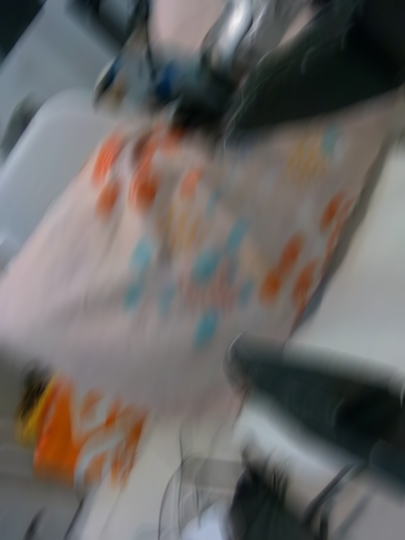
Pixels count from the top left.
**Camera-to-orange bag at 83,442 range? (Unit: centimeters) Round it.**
109 centimeters

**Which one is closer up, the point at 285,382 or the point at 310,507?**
The point at 285,382

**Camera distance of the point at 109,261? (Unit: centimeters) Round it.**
39 centimeters

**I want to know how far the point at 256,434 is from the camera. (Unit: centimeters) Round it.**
43 centimeters

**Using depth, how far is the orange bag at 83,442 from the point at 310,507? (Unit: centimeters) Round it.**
70 centimeters

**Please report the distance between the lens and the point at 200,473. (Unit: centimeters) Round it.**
95 centimeters

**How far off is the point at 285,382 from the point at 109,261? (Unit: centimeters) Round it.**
34 centimeters

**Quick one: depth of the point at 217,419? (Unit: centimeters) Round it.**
46 centimeters

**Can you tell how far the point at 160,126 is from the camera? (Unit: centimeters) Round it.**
41 centimeters

